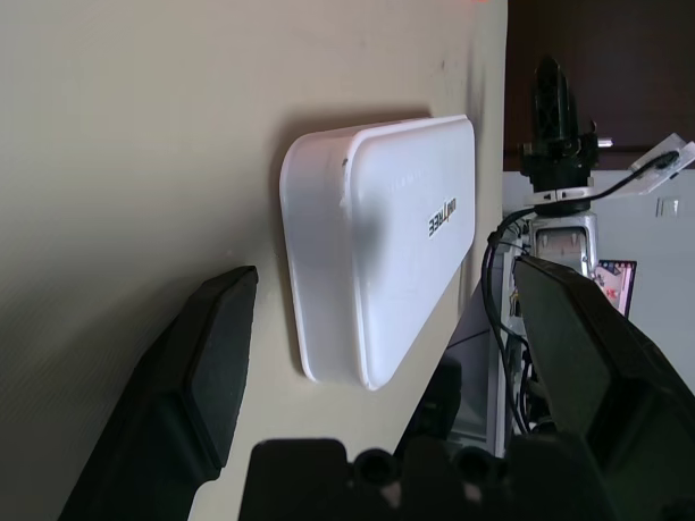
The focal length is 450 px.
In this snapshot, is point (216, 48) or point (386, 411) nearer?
point (216, 48)

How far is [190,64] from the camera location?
107mm

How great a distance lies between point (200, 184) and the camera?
0.371ft

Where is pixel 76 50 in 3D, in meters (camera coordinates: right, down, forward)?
(-0.049, -0.038, 0.082)

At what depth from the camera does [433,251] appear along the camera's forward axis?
0.647 feet

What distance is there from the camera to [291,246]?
0.144m

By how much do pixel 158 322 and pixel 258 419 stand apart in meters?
0.056

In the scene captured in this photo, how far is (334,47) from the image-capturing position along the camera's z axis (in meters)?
0.166

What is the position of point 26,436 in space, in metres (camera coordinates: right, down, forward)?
(-0.057, 0.031, 0.079)

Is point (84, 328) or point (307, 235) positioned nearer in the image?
point (84, 328)

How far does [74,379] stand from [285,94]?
0.332 feet

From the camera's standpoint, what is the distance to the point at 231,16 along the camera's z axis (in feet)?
0.388

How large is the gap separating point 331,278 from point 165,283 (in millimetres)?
51

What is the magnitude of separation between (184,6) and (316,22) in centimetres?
6.3

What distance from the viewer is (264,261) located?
142 mm

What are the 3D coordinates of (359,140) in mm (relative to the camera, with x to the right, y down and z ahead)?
(4, -36, 132)

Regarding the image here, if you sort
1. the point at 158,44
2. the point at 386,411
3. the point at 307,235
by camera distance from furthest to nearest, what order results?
the point at 386,411 > the point at 307,235 > the point at 158,44

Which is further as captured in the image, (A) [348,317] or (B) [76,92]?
(A) [348,317]

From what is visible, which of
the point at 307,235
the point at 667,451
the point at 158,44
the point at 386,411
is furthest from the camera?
the point at 386,411

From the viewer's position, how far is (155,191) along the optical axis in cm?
10.1

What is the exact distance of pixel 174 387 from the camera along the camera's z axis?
7.7 centimetres

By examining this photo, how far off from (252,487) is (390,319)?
0.331 feet

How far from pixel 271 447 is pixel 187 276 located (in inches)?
2.35
